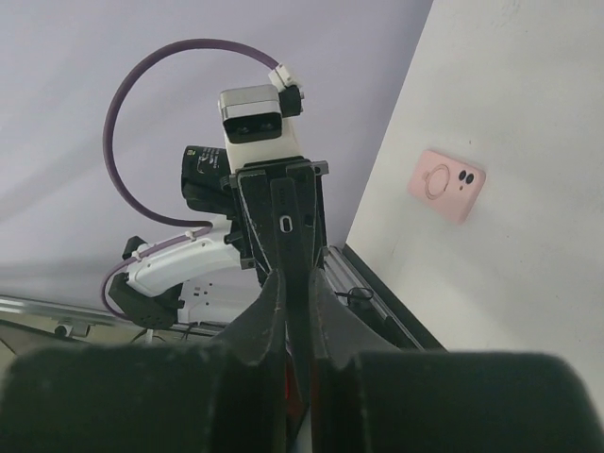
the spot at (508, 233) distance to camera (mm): 435
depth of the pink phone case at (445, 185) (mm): 557
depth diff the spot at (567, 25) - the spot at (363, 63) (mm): -404
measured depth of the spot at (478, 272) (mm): 465
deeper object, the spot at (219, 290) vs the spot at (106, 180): spot at (106, 180)
